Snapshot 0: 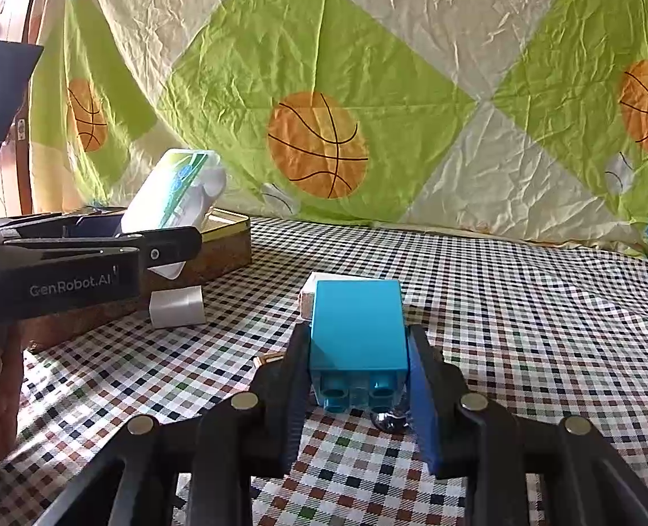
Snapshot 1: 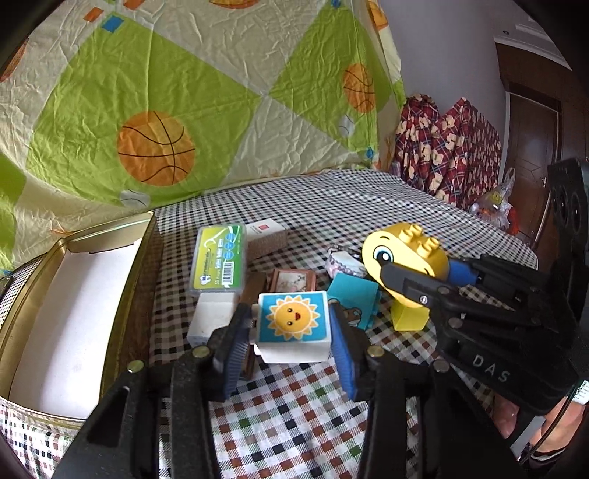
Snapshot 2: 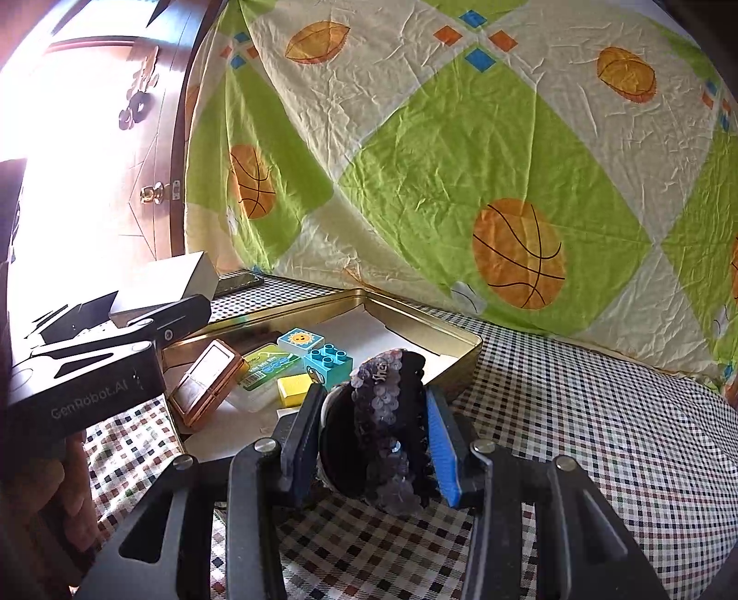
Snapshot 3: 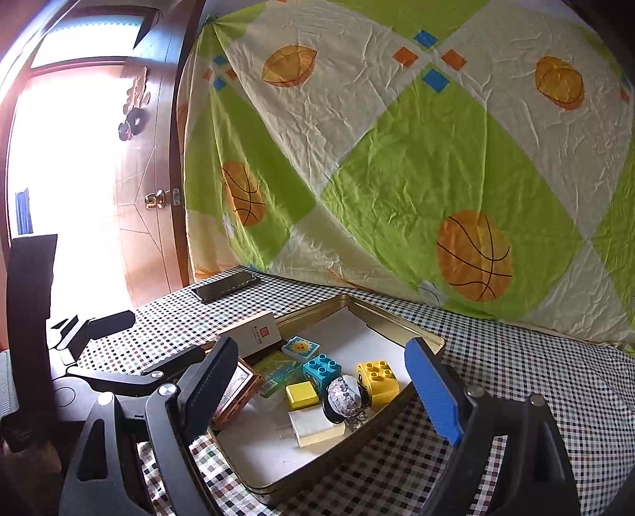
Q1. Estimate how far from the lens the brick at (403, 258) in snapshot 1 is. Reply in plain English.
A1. The z-distance from the camera to the brick at (403, 258) in snapshot 1 is 12.9 cm.

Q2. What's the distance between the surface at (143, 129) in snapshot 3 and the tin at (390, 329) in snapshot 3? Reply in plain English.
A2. Straight-line distance, the surface at (143, 129) in snapshot 3 to the tin at (390, 329) in snapshot 3: 103.7 cm.

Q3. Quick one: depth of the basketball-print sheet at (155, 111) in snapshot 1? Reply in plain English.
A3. The camera is separated from the basketball-print sheet at (155, 111) in snapshot 1 by 30.0 cm.

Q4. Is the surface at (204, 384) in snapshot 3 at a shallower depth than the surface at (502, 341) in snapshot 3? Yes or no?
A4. yes

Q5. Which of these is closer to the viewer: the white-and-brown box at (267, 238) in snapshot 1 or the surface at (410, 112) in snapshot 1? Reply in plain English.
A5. Between the white-and-brown box at (267, 238) in snapshot 1 and the surface at (410, 112) in snapshot 1, the one closer to the camera is the white-and-brown box at (267, 238) in snapshot 1.

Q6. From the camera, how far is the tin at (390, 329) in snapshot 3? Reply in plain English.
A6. The estimated depth of the tin at (390, 329) in snapshot 3 from the camera is 35.7 cm.

